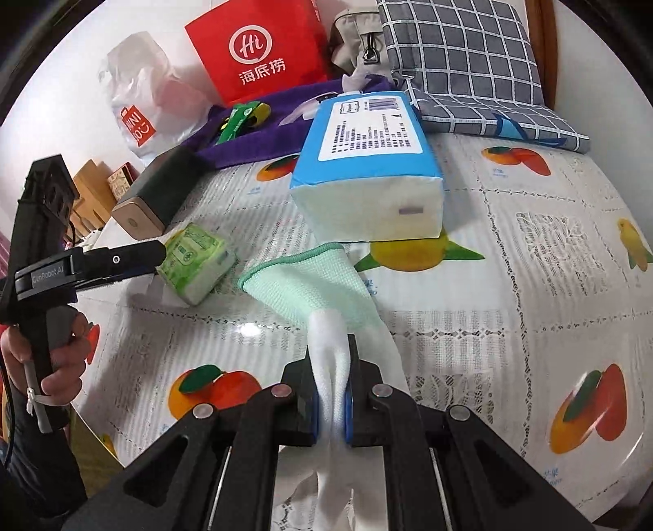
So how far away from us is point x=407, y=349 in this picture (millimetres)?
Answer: ~128 mm
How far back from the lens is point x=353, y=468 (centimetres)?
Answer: ~7.3 cm
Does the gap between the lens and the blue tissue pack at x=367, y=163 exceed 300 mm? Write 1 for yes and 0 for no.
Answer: 0
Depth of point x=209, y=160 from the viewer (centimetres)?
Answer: ~29.6 cm
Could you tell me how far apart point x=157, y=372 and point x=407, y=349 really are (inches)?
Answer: ~7.3 in
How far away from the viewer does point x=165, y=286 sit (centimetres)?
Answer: ~20.3 cm
